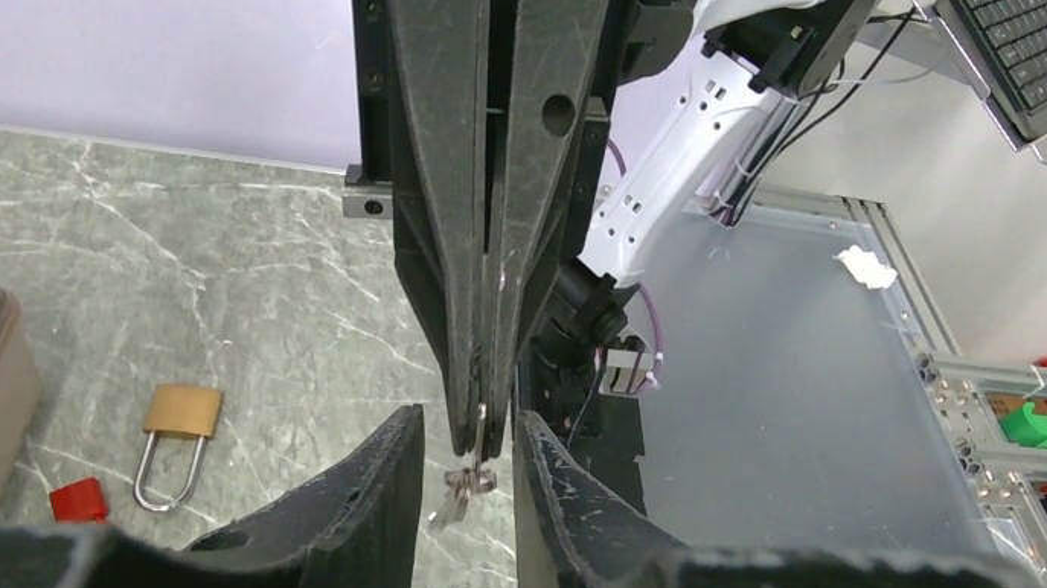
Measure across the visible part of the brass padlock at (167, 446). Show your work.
Actual size ≈ 5.1 cm
Edge pixels: (147, 441), (203, 455)
Size in the image = √((203 - 147)² + (455 - 441)²) = 58 px
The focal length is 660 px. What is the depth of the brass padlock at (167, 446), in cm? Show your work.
Depth = focal length × actual size / size in the image = 660 × 5.1 / 58 = 58.0 cm
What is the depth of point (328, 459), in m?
0.590
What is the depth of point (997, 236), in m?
1.048
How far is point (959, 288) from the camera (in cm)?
114.0
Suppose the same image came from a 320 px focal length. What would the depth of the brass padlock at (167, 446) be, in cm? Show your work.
Depth = focal length × actual size / size in the image = 320 × 5.1 / 58 = 28.1 cm
